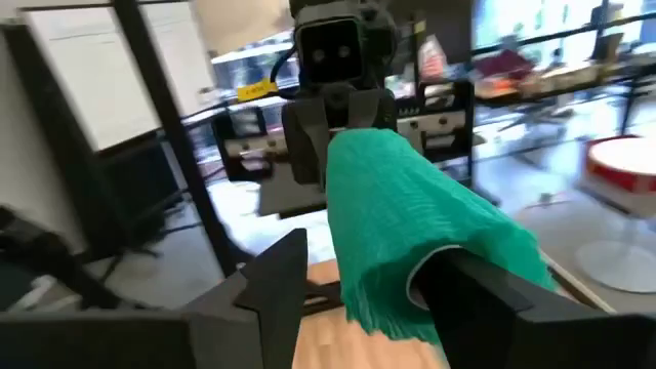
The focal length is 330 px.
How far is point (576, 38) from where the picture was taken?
10.421ft

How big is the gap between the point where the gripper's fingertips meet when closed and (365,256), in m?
0.01

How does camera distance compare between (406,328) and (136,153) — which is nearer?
(406,328)

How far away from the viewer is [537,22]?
316.4 cm

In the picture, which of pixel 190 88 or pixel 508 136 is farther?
pixel 508 136

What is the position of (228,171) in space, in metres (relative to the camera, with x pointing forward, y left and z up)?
(0.251, 0.081, 0.010)

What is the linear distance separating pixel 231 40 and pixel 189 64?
0.45 metres

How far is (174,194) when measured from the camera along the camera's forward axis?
2.80 meters

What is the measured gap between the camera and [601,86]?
2.17 metres

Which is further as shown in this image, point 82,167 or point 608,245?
point 82,167

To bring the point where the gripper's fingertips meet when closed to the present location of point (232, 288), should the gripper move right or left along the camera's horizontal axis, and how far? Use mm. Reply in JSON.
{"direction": "left", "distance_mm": 31}

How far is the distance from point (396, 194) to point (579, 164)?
3.23 m

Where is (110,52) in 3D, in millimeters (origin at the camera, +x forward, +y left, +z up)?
(2219, 1519, 896)

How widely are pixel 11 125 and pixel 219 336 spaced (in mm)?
3087

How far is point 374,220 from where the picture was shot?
0.343ft

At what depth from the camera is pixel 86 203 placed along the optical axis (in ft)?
7.95

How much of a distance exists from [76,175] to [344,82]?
2.80 meters

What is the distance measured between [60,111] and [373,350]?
2.38 metres

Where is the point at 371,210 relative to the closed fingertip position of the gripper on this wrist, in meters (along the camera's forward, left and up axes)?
(0.000, -0.002, 0.010)

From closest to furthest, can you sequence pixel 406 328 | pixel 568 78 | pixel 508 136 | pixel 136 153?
pixel 406 328 → pixel 568 78 → pixel 136 153 → pixel 508 136

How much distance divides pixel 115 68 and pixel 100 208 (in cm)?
100.7

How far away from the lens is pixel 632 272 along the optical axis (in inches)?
64.85

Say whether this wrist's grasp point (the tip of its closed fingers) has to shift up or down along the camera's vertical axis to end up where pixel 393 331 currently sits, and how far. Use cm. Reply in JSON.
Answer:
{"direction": "down", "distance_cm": 2.5}

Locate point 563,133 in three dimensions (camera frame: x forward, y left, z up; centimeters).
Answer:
(319.0, -222.6, 49.9)

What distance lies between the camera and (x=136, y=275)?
238.8 cm

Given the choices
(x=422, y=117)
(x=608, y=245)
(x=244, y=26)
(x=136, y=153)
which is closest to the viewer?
(x=422, y=117)

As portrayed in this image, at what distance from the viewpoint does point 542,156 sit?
9.529 feet
